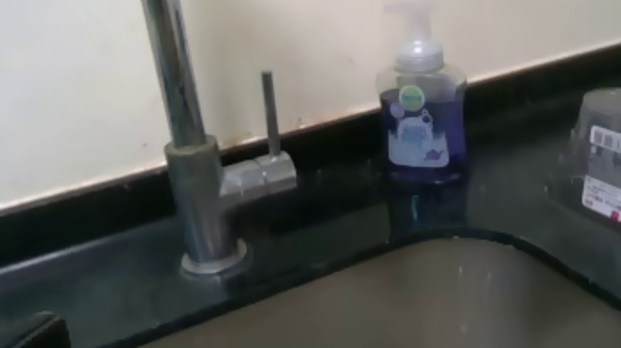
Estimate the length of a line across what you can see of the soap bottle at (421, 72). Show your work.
Physical span ≈ 15.9 cm
Edge pixels: (421, 4), (421, 181)
Span in pixels = 181 − 4 = 177 px
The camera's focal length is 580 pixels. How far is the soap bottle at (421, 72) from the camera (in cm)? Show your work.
Depth = focal length × physical span ÷ span in pixels = 580 × 15.9 ÷ 177 = 52.1 cm
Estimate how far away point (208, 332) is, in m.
0.398
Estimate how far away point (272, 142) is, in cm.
44.1
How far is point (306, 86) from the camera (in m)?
0.555
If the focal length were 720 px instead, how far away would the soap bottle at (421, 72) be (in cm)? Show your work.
Depth = focal length × physical span ÷ span in pixels = 720 × 15.9 ÷ 177 = 64.7 cm
